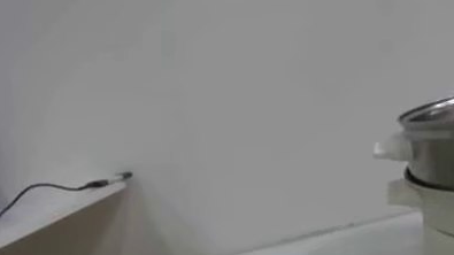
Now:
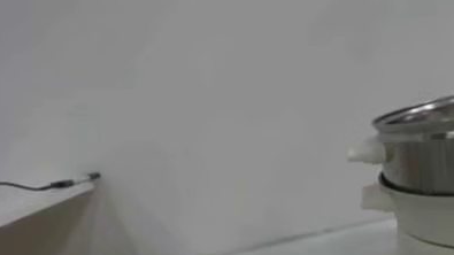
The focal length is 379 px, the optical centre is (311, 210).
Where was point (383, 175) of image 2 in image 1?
[409, 171]
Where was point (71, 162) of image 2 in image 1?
[105, 163]
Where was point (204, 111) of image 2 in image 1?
[230, 111]
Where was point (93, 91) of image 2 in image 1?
[124, 94]
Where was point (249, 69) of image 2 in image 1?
[274, 68]
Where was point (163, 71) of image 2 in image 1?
[190, 73]
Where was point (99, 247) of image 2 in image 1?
[132, 243]
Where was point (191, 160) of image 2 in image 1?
[218, 158]
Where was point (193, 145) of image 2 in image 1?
[220, 143]
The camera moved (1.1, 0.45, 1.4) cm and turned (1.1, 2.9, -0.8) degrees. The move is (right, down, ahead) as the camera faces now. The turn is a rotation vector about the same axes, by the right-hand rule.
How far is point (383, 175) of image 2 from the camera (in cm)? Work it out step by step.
In image 1: (409, 171)
Lens distortion: small
With the camera's turn undone = (409, 171) rotated by (-1.1, -2.9, 0.8) degrees = (389, 180)
Shift in x = 389 - 383 = 6 px, too small to triangulate
Depth ≈ 47.9 cm
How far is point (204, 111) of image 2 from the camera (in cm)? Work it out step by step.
In image 1: (230, 111)
Lens distortion: small
With the camera's turn undone = (230, 111) rotated by (-1.1, -2.9, 0.8) degrees = (212, 116)
Shift in x = 212 - 204 = 8 px, too small to triangulate
Depth ≈ 70.1 cm
